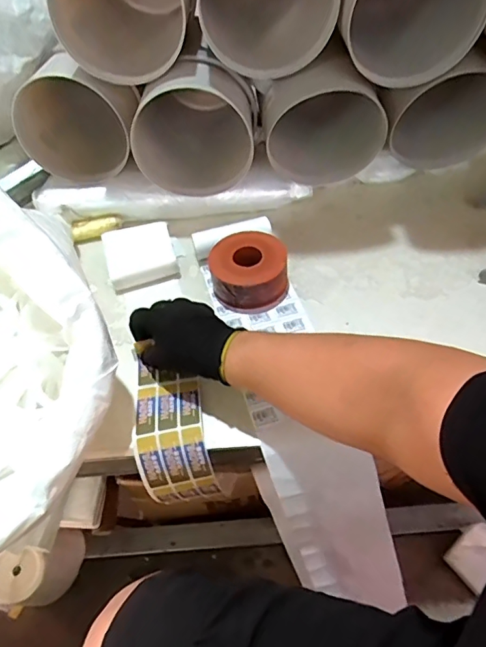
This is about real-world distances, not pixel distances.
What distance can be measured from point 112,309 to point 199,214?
20.2 cm

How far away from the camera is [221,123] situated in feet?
2.181

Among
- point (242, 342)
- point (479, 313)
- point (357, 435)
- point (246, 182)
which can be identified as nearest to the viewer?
point (357, 435)

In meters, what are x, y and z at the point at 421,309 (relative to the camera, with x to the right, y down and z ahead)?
(0.224, -0.018, 0.592)

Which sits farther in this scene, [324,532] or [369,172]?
[369,172]

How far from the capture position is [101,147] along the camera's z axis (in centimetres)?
82.8

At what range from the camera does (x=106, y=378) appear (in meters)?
0.447

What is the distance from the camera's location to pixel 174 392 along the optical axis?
0.532 metres

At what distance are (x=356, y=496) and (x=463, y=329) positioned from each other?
0.238m

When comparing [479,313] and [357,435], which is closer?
[357,435]

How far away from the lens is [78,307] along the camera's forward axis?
0.441 m

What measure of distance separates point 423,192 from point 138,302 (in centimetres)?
45.5

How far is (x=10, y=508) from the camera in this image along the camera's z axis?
39.5 cm

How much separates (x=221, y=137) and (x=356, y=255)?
260 millimetres

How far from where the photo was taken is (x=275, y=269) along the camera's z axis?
1.946ft

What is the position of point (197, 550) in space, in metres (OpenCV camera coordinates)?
(-0.081, 0.408, 0.846)

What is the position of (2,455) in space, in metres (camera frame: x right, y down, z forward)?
(-0.230, 0.127, 0.452)

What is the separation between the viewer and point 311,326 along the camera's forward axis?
1.903ft

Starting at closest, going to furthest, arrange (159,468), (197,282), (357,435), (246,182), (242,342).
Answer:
(357,435) → (242,342) → (159,468) → (197,282) → (246,182)

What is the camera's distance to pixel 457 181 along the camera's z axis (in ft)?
2.328

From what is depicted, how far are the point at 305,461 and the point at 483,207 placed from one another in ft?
1.565

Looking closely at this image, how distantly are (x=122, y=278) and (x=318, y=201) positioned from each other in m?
0.317

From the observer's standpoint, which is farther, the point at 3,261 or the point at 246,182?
the point at 246,182
